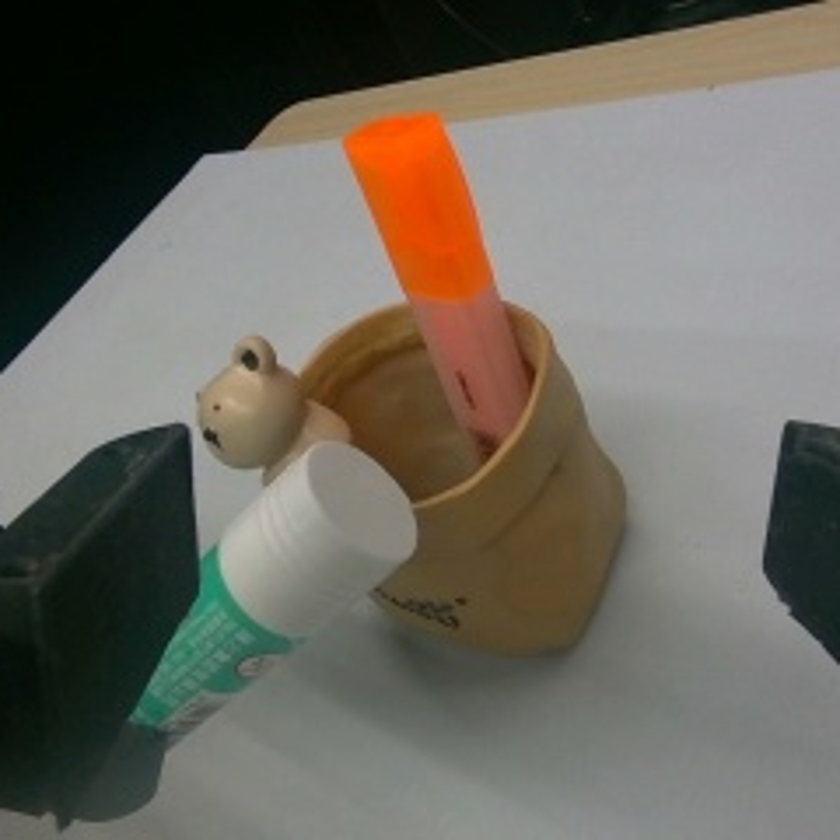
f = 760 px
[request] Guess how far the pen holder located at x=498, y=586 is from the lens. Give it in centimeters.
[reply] 17.7 cm
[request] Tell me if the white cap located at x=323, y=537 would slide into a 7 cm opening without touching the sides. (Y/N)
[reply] Y
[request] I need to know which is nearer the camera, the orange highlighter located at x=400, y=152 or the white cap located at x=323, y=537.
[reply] the white cap
